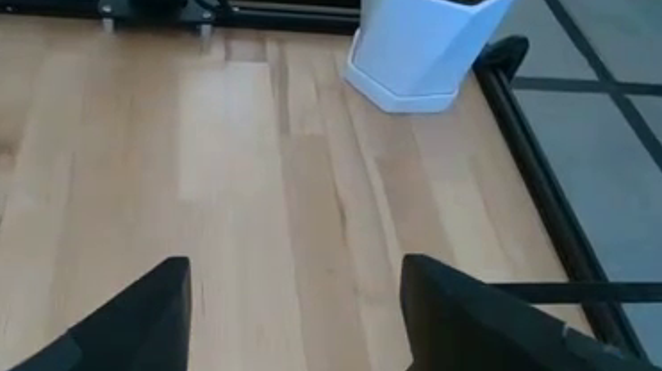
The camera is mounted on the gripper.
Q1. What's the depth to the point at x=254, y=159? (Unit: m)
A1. Depth: 0.536m.

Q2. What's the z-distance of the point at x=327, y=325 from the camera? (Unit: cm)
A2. 44.6cm.

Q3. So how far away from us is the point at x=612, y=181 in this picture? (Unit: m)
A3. Its depth is about 1.954m.

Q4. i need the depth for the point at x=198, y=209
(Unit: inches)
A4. Roughly 19.2in.

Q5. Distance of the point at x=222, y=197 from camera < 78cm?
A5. Yep.

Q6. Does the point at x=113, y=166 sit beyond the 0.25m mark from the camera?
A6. Yep.

